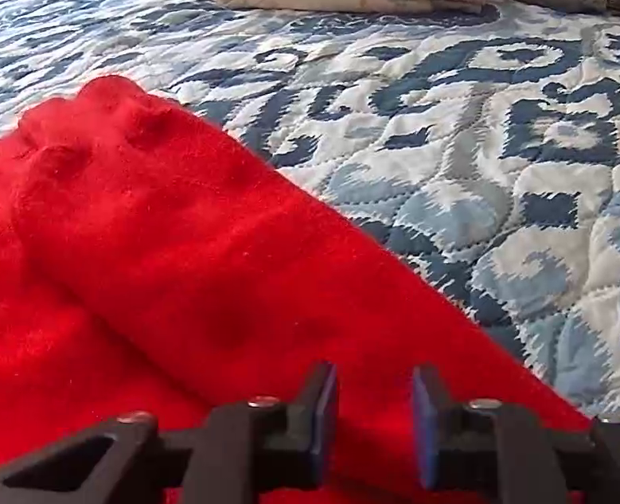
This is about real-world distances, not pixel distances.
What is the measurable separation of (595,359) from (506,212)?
8.6 cm

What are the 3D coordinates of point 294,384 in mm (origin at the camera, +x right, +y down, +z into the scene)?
(-5, 40, 179)

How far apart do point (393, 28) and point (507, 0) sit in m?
0.183

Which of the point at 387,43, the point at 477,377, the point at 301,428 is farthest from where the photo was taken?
the point at 387,43

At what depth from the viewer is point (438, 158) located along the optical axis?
297 mm

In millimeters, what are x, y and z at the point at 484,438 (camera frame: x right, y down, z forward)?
(29, 31, 93)

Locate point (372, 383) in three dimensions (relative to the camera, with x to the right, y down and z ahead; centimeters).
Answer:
(1.9, 4.0, 17.6)

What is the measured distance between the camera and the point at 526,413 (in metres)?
0.093

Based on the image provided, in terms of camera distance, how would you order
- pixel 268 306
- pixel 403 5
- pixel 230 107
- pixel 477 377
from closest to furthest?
pixel 477 377 < pixel 268 306 < pixel 230 107 < pixel 403 5

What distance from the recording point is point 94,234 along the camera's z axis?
0.217 meters

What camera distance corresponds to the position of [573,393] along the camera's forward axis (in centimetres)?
18.6

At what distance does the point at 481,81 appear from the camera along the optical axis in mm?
375

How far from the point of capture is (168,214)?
0.766 feet

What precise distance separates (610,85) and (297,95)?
222 mm

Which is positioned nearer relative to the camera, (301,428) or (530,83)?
(301,428)

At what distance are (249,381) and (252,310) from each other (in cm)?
2.7

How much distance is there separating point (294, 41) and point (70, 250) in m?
0.305

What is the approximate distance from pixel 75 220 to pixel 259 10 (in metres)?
0.389

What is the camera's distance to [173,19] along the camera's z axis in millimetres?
509

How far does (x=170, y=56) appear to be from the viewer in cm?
43.8

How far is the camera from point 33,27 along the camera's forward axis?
0.542 metres

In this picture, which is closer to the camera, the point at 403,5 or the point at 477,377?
the point at 477,377
